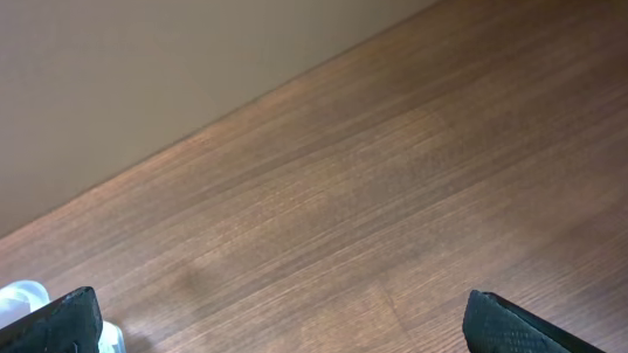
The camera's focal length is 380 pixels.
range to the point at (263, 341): 39 cm
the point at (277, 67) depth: 50 cm
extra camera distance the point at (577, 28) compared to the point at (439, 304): 12 cm
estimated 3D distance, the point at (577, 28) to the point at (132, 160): 61 cm
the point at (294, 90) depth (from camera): 52 cm
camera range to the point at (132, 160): 50 cm
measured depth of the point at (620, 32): 49 cm
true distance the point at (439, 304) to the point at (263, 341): 18 cm
